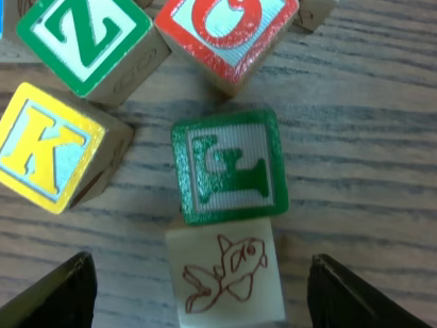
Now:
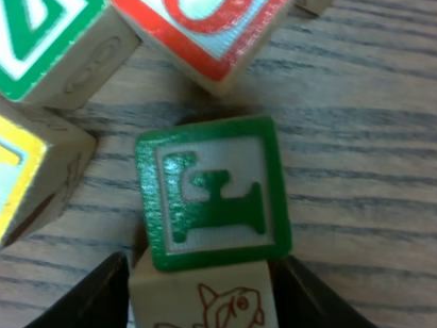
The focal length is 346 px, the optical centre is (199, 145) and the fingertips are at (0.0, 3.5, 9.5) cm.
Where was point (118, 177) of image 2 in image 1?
[150, 161]
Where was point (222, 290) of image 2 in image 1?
[235, 240]
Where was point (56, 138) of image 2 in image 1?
[110, 126]
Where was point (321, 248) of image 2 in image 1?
[316, 220]
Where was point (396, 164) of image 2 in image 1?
[376, 152]
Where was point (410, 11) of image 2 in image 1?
[387, 28]
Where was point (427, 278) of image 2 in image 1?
[402, 245]
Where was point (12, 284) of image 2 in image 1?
[62, 248]
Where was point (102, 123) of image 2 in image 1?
[138, 116]
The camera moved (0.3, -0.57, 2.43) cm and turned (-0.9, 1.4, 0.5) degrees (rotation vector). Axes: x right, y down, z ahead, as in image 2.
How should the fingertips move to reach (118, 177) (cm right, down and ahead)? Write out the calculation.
In image 1: (150, 161)
Lens distortion: small
Corrected for the turn = (150, 161) rotated by (0.9, -1.4, -0.5) degrees = (141, 156)
Disparity in x = 141 - 118 = 23 px
Pixels from centre = 141 - 199 = -58 px
Depth = (focal length · move right - pixels from centre · move ahead) / disparity = (346 · 0.3 - (-58) · 2.43) / 23 = (103.8 - (-140.94)) / 23 = 244.74 / 23 = 10.6 cm
Right of the camera = (x - centre x) · depth / focal length = (118 - 199) · 10.6 / 346 = -2.5 cm
Down from the camera = (y - centre y) · depth / focal length = (177 - 145) · 10.6 / 346 = 1.0 cm
From the fingertips = (right, down, depth) - fingertips = (-2.5, 1.0, 10.6) - (0.0, 3.5, 9.5) = (-2.5, -2.5, 1.1) cm
Between the fingers? no
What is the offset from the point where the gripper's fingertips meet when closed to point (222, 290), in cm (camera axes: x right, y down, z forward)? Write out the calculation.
In image 1: (235, 240)
Lens distortion: small
Corrected for the turn = (235, 240) rotated by (0.9, -1.4, -0.5) degrees = (227, 234)
Disparity in y = 234 - 290 = -56 px
Pixels from centre = 234 - 145 = 89 px
Depth = (focal length · move down - pixels from centre · move ahead) / disparity = (346 · (-0.57) - 89 · 2.43) / (-56) = (-197.22 - 216.27) / (-56) = -413.49 / (-56) = 7.4 cm
Right of the camera = (x - centre x) · depth / focal length = (222 - 199) · 7.4 / 346 = 0.5 cm
Down from the camera = (y - centre y) · depth / focal length = (290 - 145) · 7.4 / 346 = 3.1 cm
From the fingertips = (right, down, depth) - fingertips = (0.5, 3.1, 7.4) - (0.0, 3.5, 9.5) = (0.5, -0.4, -2.1) cm
Between the fingers? maybe
